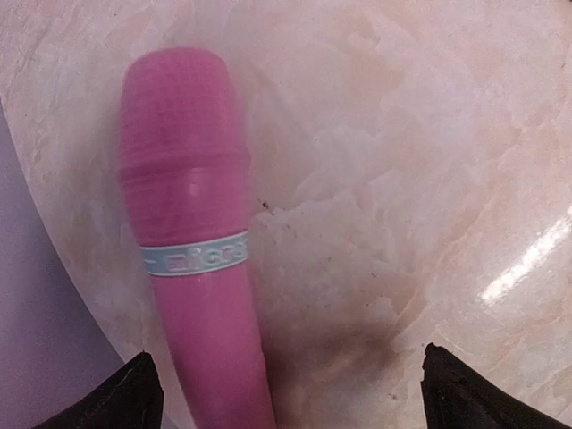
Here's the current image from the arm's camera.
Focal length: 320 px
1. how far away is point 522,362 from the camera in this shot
Its depth is about 3.8 in.
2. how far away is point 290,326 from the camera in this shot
Its depth is about 4.8 in.
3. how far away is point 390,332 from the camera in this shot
Its depth is about 4.4 in.
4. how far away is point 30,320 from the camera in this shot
Its depth is about 5.8 in.
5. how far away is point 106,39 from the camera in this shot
Its depth is about 5.3 in.
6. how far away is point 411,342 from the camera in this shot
Its depth is about 4.3 in.
